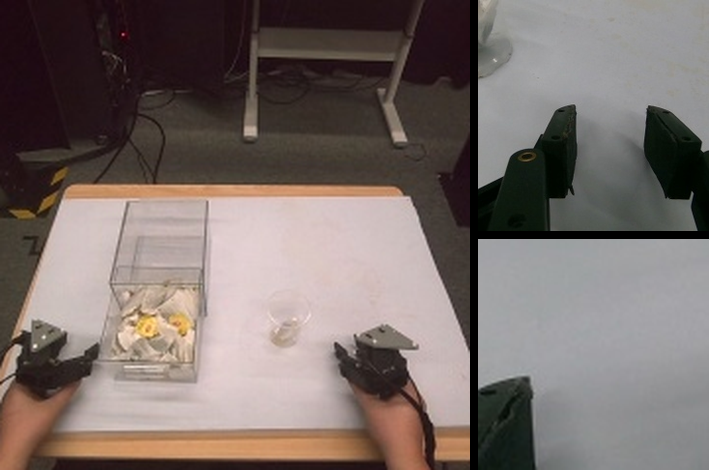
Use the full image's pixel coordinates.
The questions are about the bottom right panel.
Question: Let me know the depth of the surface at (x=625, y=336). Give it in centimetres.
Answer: I'd estimate 12.7 centimetres.

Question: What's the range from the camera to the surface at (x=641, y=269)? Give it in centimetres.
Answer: Roughly 14.2 centimetres from the viewpoint.

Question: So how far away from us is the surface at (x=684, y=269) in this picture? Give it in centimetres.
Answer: Looks like 14.0 centimetres.

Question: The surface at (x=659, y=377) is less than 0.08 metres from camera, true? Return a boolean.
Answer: false

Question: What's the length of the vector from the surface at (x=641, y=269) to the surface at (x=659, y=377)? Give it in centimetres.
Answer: Somewhere around 3.5 centimetres.

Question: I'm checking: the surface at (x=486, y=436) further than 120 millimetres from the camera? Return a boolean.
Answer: false

